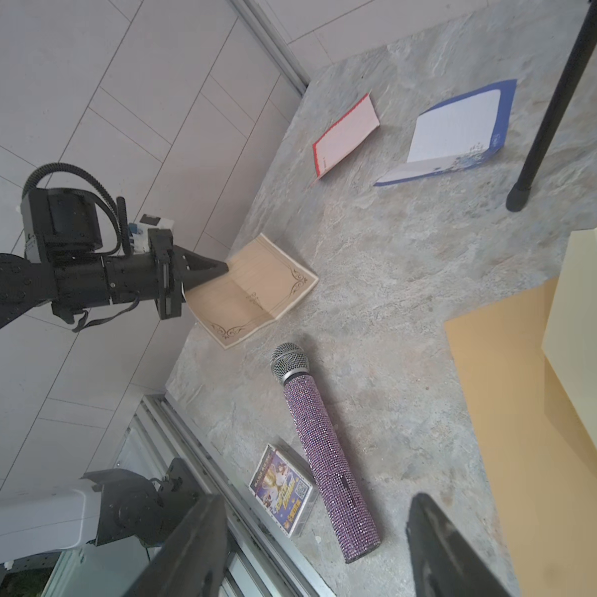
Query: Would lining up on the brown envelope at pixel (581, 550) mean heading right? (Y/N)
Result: Y.
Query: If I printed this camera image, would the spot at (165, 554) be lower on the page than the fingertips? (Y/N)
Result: Y.
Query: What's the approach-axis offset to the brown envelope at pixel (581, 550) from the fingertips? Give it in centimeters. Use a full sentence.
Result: In the pointing direction, the distance still to close between the jaws and the brown envelope at pixel (581, 550) is 8.2 centimeters.
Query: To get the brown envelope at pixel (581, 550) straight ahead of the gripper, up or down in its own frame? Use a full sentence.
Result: In the gripper's frame, the vertical direction toward the brown envelope at pixel (581, 550) is down.
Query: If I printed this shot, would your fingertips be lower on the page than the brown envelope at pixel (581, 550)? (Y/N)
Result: N.
